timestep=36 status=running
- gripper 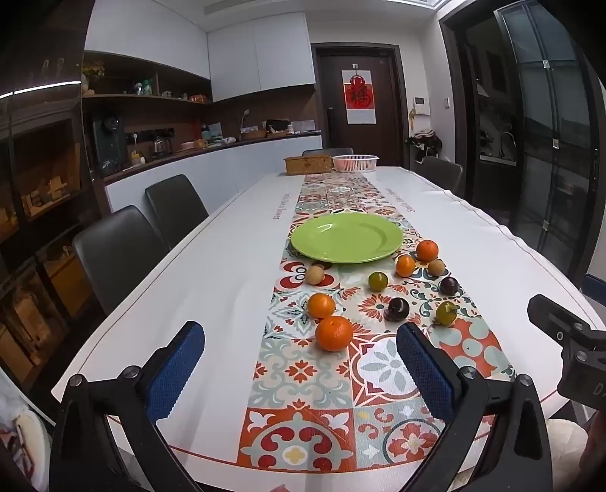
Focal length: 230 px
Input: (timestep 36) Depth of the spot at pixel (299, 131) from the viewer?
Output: 215.5 cm
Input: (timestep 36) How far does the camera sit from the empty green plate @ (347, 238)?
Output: 46.4 cm
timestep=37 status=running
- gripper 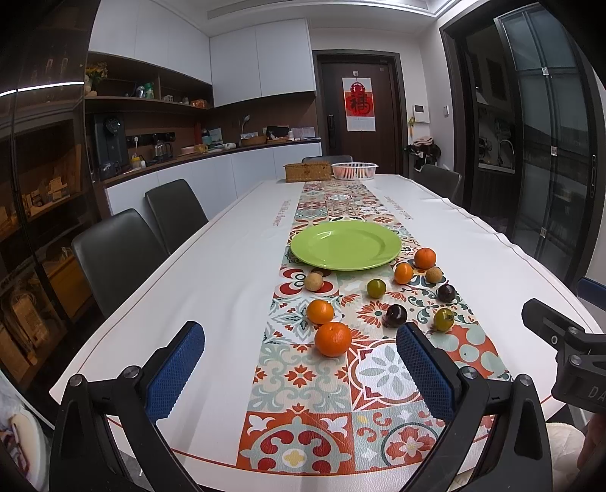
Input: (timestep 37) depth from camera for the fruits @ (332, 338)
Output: 22.8 cm
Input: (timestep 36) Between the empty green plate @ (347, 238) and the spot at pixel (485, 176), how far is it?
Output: 221.4 cm
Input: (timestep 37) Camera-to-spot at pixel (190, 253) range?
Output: 53.0 cm
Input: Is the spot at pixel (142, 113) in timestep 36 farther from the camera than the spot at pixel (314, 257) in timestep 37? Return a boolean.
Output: true
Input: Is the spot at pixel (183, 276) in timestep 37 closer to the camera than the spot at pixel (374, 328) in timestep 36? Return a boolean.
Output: false
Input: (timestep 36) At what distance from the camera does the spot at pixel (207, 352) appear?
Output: 25.0 cm
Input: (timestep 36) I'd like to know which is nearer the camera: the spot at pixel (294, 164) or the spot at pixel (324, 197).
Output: the spot at pixel (324, 197)
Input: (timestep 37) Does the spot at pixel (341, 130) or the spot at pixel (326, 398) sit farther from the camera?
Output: the spot at pixel (341, 130)
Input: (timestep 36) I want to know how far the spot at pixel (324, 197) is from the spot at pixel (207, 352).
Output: 64.6 cm
